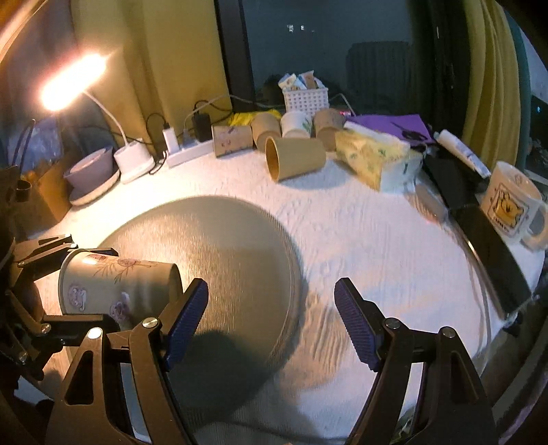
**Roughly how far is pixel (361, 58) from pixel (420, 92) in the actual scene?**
39 centimetres.

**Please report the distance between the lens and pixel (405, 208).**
24 centimetres.

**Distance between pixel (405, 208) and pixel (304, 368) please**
23 centimetres.

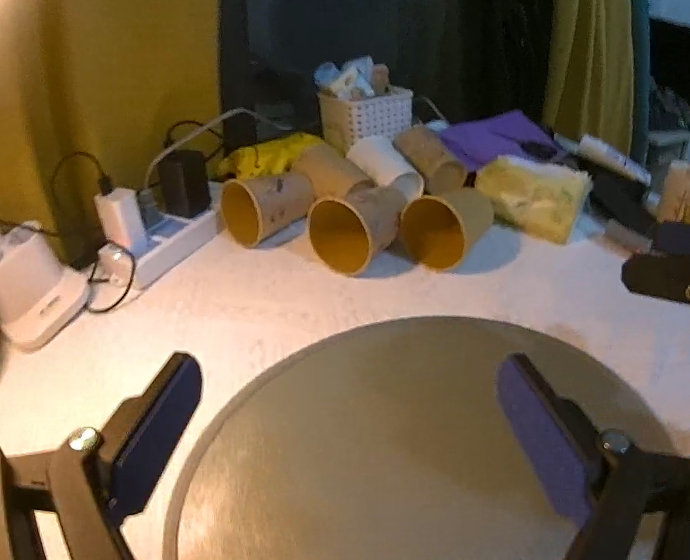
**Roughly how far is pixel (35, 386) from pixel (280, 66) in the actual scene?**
53 centimetres.

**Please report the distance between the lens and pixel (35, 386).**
24 centimetres.

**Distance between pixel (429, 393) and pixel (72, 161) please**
39 centimetres.

